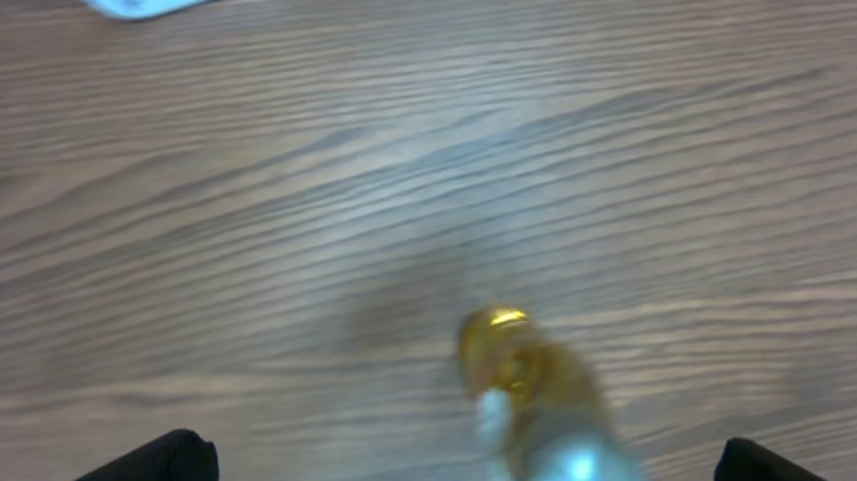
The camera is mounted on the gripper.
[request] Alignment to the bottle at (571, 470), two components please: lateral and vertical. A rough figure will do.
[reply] right by 29 mm; down by 28 mm
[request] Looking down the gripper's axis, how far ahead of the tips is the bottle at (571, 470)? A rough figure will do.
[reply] around 25 mm
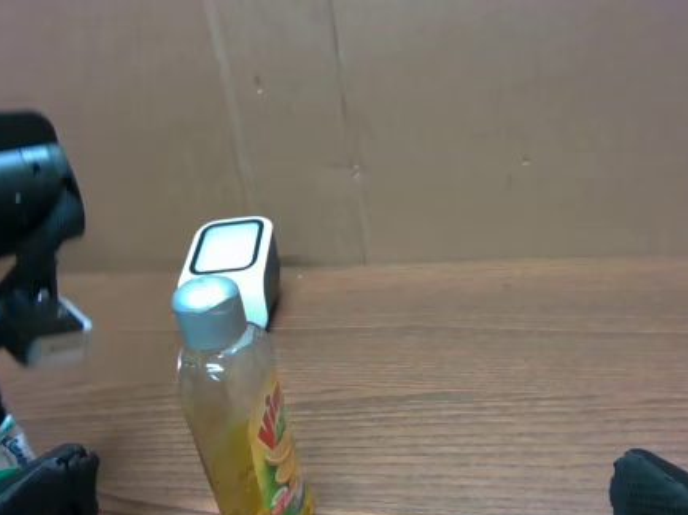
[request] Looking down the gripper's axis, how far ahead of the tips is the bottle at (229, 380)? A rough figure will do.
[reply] around 128 mm
